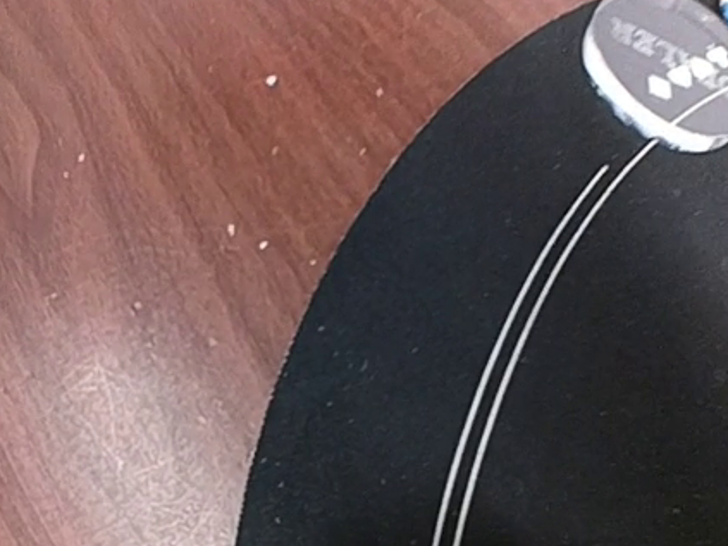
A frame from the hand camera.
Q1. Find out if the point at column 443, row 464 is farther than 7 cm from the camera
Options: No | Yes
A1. Yes

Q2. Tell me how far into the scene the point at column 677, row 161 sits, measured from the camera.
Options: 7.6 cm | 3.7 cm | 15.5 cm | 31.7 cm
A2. 15.5 cm

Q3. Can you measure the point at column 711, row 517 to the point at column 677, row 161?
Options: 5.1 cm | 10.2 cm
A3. 10.2 cm

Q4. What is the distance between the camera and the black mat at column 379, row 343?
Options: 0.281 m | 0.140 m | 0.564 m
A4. 0.140 m

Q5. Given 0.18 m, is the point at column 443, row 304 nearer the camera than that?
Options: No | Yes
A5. Yes

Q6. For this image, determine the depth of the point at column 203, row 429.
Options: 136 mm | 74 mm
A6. 136 mm

